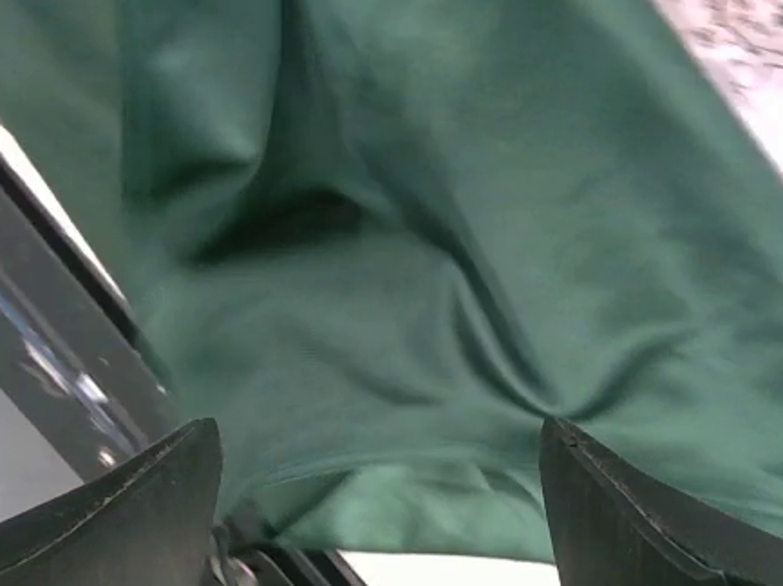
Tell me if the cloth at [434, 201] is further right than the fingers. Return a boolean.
true
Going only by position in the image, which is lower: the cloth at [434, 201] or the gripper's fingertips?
the gripper's fingertips
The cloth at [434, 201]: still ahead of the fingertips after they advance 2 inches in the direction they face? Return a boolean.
true
